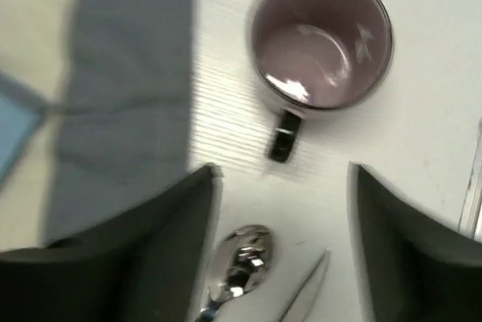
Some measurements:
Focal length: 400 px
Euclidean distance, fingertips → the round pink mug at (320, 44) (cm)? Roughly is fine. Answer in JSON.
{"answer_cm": 20}
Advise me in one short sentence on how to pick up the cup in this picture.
Grip the cup by its dark handle and keep it upright as you lift.
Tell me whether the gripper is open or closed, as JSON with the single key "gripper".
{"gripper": "open"}
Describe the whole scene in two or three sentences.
A gripper with two dark, blurry fingers is above a pale surface. A brownish-mauve cup with a dark handle sits at the top, with a shiny metal spoon and another pointed metal utensil below it. A grey cloth-like strip runs down the left side, with a bit of something blue at the left edge.
